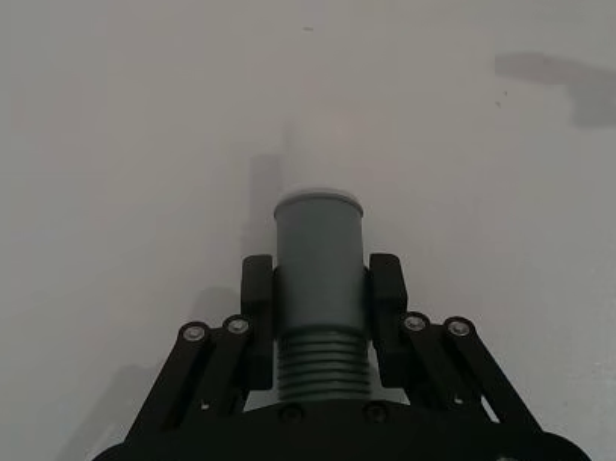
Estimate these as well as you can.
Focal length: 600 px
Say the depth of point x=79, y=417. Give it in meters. Its depth is about 0.144 m.
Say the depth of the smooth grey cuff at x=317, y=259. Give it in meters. Its depth is about 0.153 m.
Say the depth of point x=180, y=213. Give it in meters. Its depth is about 0.171 m.
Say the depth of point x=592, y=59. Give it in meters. Its depth is about 0.210 m.
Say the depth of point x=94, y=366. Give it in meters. Its depth is about 0.149 m.
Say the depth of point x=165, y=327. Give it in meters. Its depth is about 0.156 m.
